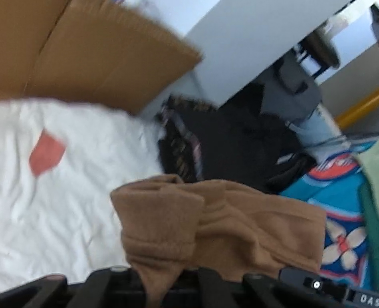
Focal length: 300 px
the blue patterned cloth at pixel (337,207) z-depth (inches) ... 23
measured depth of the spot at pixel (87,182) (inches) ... 17
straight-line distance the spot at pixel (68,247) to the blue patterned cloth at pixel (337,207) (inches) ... 21
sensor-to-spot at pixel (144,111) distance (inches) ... 23
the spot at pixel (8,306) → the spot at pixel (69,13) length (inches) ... 15
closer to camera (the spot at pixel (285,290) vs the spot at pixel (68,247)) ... spot at pixel (285,290)
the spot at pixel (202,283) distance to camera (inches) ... 4
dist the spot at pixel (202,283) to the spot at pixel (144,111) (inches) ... 20
